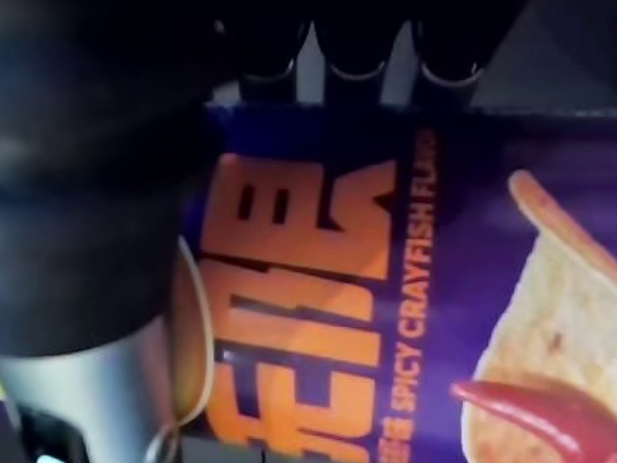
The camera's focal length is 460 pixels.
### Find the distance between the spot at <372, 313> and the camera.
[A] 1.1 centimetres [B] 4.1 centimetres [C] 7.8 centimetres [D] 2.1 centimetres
[C] 7.8 centimetres

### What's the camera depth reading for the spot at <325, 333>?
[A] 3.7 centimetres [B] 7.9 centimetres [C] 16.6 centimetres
[B] 7.9 centimetres

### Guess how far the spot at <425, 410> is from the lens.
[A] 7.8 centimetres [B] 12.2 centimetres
[A] 7.8 centimetres

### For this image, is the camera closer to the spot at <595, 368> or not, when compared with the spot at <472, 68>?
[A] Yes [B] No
[A] Yes

